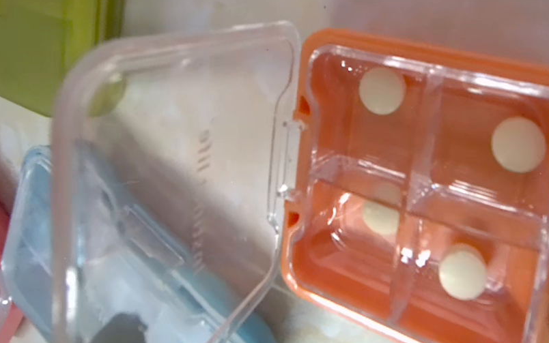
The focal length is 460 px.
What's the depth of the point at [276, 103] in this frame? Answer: 14.6 cm
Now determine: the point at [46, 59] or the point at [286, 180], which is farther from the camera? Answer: the point at [46, 59]
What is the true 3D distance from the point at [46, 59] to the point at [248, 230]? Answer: 8.9 cm
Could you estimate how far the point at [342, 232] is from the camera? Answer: 12.8 cm
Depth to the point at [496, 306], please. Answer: 10.7 cm
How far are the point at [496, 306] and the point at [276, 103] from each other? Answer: 8.1 cm
